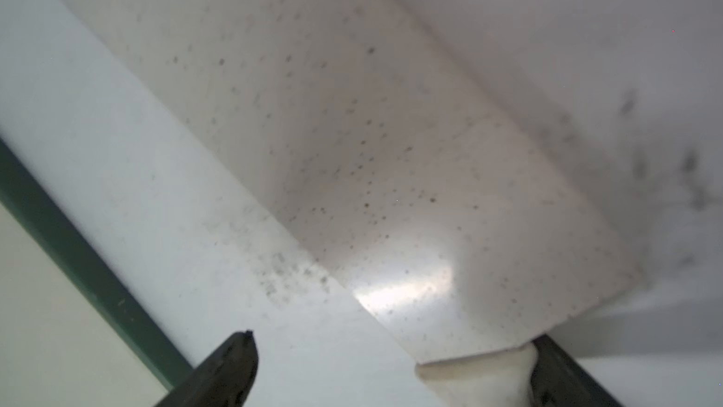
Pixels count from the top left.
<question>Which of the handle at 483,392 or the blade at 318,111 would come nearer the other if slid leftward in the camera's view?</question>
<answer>the handle</answer>
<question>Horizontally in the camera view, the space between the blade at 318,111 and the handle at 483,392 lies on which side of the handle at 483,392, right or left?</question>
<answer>left</answer>
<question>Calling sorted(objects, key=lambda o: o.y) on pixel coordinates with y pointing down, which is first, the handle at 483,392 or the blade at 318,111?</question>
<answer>the blade</answer>
